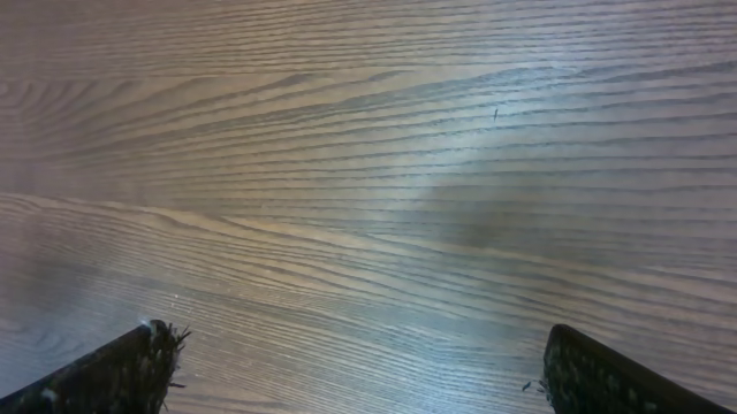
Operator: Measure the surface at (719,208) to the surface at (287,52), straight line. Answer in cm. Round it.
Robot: About 30 cm.
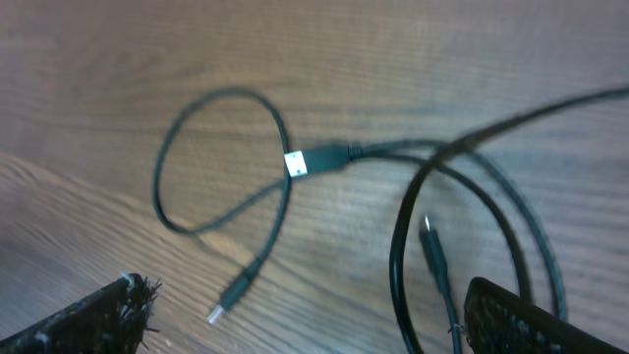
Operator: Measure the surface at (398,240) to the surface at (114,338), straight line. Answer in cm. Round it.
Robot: About 15 cm.
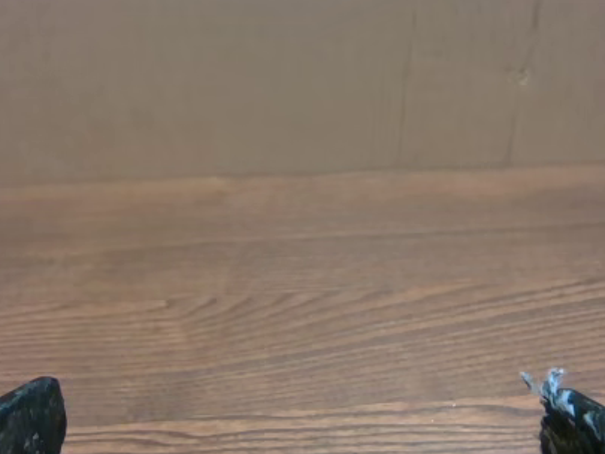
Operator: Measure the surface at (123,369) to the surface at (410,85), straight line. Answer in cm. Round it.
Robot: About 44 cm.
